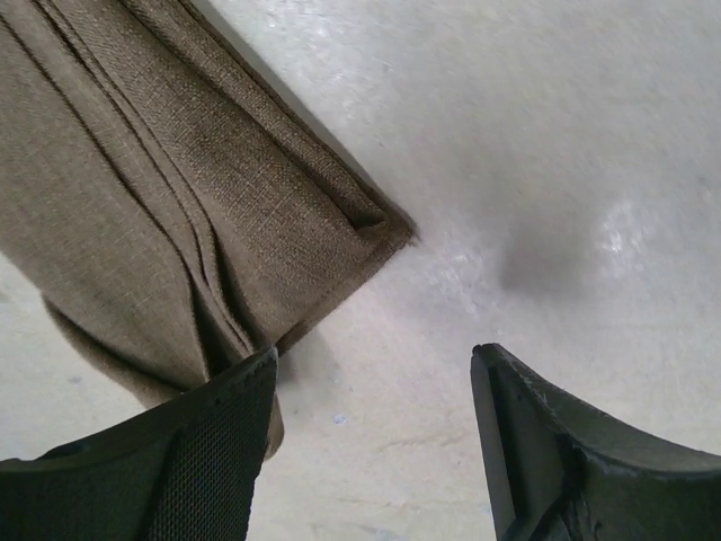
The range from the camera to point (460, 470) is 21 centimeters.
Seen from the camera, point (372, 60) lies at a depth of 14 centimeters.
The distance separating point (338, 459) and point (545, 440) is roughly 16 centimeters.
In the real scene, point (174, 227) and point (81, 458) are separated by 13 centimeters, point to point.
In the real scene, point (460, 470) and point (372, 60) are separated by 17 centimeters, point to point.
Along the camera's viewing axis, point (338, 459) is 24 centimeters out.
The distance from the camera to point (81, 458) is 7 centimeters.
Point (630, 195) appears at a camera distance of 13 centimeters.
